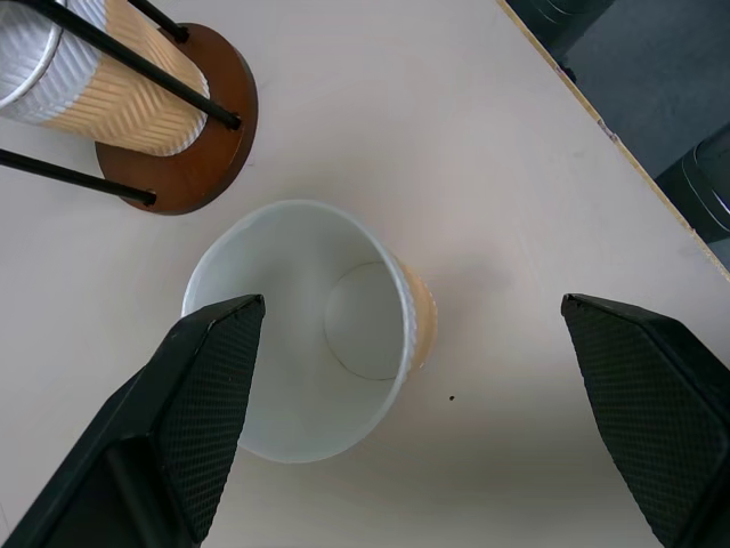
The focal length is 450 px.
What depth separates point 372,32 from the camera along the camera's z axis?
213 mm

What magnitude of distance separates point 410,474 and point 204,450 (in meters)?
0.151

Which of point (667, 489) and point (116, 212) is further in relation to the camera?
point (116, 212)

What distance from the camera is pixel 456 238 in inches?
7.85

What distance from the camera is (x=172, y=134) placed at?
218 millimetres

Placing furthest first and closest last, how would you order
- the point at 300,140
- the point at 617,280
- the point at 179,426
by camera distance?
the point at 300,140, the point at 617,280, the point at 179,426

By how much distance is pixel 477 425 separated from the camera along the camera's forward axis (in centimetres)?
19.3

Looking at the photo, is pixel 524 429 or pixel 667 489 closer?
pixel 667 489

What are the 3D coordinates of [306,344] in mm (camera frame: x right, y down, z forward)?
(-24, 28, 188)

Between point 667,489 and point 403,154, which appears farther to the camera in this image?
point 403,154

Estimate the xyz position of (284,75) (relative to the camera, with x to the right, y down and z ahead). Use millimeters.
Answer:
(-41, -102, 227)

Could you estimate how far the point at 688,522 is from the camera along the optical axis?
0.212 ft

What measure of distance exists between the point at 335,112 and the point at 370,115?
1.8cm

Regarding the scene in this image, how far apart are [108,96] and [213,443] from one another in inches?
6.35

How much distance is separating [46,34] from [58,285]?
6.59 inches

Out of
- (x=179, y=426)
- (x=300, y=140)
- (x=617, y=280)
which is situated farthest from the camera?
(x=300, y=140)

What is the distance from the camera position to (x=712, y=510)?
0.200ft

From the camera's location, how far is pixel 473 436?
193 mm

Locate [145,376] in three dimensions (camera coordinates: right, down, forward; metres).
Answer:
(-0.033, 0.015, 0.067)

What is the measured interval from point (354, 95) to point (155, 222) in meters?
0.128

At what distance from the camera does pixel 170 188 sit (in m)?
0.238

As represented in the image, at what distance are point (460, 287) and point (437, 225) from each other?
1.16 inches

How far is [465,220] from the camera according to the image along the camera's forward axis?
0.651 feet
